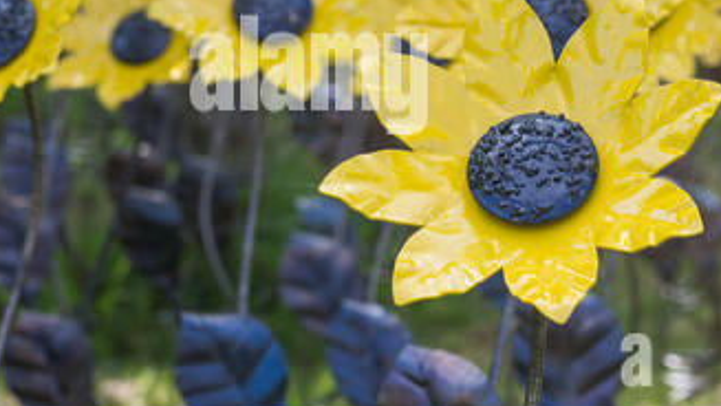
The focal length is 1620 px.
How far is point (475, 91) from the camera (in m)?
0.657
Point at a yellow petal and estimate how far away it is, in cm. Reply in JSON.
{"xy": [397, 186], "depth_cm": 64.0}
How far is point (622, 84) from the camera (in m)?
0.630
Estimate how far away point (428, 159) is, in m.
0.641
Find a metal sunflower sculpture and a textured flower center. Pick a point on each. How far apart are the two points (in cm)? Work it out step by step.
Metal sunflower sculpture: at (528, 159), depth ≈ 62.1 cm
Textured flower center: at (532, 168), depth ≈ 61.9 cm
Offset across the image ≈ 0.4 cm
Depth offset = 62.1 - 61.9 = 0.2 cm
Total distance = √(offset across the image² + depth offset²) = √(0.4² + 0.2²) = 0.4 cm
